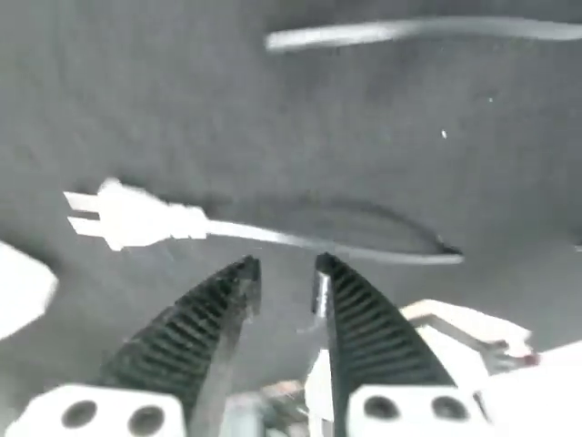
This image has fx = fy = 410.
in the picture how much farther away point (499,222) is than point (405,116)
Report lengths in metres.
around 0.040 m

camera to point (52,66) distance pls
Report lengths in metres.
around 0.130 m

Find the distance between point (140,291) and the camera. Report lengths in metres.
around 0.205 m

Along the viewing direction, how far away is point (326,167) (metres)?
around 0.163 m

